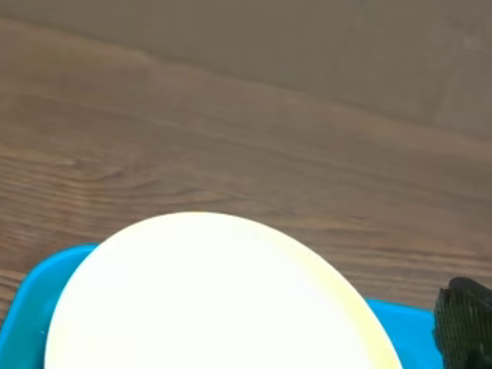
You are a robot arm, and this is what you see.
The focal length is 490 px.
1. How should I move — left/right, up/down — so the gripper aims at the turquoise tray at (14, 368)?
9 cm to the left and 14 cm down.
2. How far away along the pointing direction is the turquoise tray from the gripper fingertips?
Still 9 cm.
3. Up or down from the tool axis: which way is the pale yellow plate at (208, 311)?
The gripper should go down.
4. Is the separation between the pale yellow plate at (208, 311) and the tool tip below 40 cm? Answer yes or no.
Yes.
